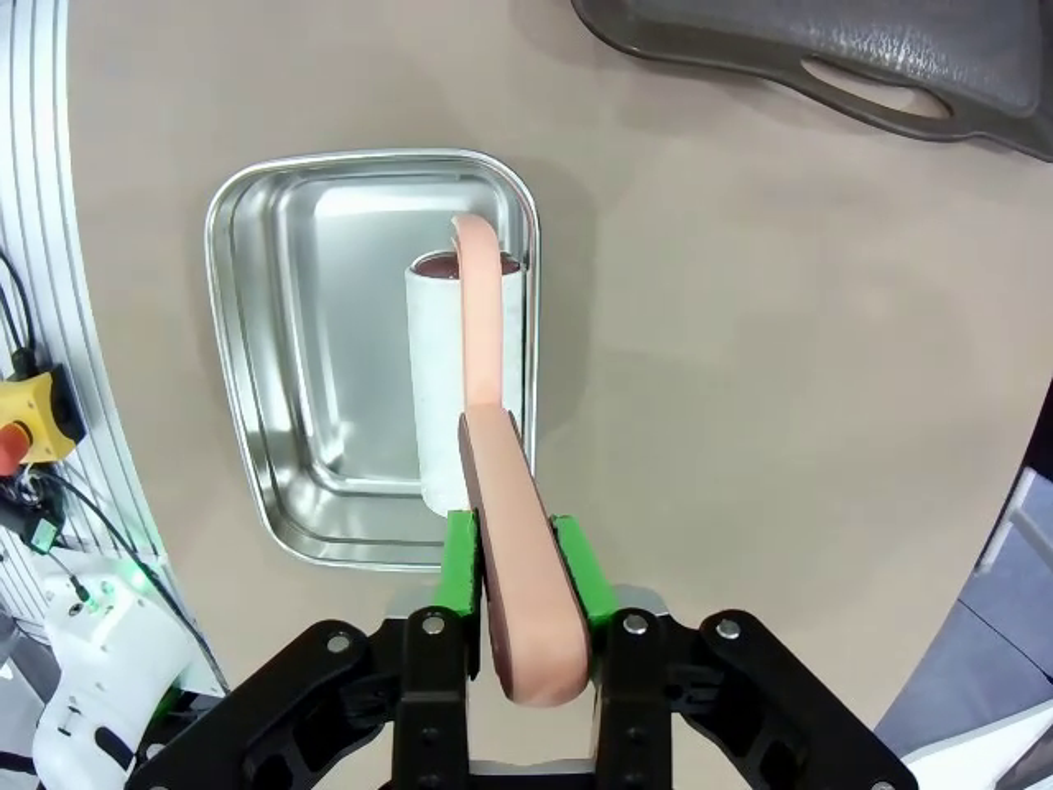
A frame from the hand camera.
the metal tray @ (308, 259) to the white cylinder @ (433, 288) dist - 98 mm
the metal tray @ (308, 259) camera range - 260 mm
